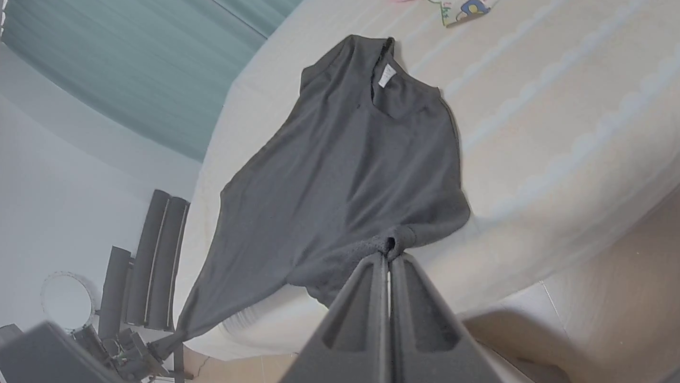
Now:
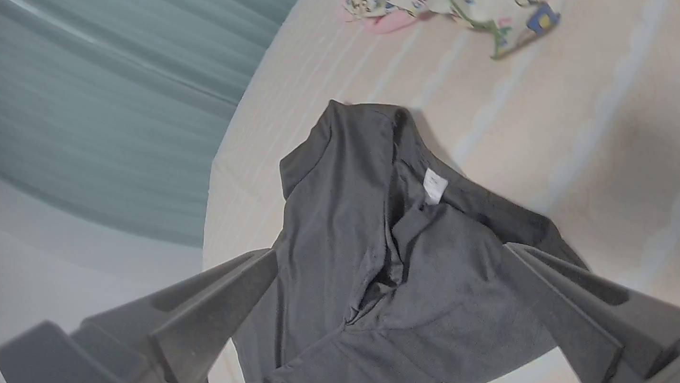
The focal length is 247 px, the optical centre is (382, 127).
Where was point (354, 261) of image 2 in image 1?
[334, 126]
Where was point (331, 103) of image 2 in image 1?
[350, 35]
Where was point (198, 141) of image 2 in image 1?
[222, 62]
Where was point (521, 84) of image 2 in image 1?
[452, 40]
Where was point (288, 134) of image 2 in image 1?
[311, 59]
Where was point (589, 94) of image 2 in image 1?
[481, 49]
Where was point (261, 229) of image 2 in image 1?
[272, 121]
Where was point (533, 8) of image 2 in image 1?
[465, 0]
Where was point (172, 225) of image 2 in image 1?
[177, 134]
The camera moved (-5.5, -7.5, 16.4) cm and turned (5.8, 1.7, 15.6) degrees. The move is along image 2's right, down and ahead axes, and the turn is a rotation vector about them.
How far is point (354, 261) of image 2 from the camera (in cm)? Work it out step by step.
Same point in image 1: (334, 126)
Lens distortion: too large to triangulate
Estimated depth ≈ 23.1 cm
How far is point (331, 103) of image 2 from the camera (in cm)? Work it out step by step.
Same point in image 1: (350, 35)
Lens distortion: small
Corrected for the turn = (350, 35) rotated by (-5.8, -1.7, -15.6) degrees = (324, 74)
Shift in y = 74 - 103 = -29 px
Pixels from centre = 74 - 127 = -53 px
Depth = (focal length × move down - pixels from centre × move ahead) / shift = (247 × (-7.5) - (-53) × 16.4) / (-29) = (-1852.5 - (-869.2)) / (-29) = -983.3 / (-29) = 33.9 cm
